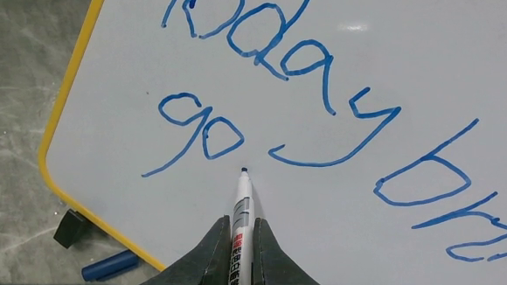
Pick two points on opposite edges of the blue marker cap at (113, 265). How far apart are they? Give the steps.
Physical span ≈ 4.0 cm
Edge pixels: (83, 278), (137, 256)
Span in the image = √((137 − 83)² + (278 − 256)²) = 58 px
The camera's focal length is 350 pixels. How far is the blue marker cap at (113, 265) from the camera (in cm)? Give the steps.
Distance from the camera = focal length × physical span ÷ span in the image = 350 × 4.0 ÷ 58 = 24.1 cm
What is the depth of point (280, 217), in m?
0.206
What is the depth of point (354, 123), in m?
0.178
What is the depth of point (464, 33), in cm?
15.3
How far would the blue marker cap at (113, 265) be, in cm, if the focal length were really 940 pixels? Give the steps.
Distance from the camera = focal length × physical span ÷ span in the image = 940 × 4.0 ÷ 58 = 64.8 cm
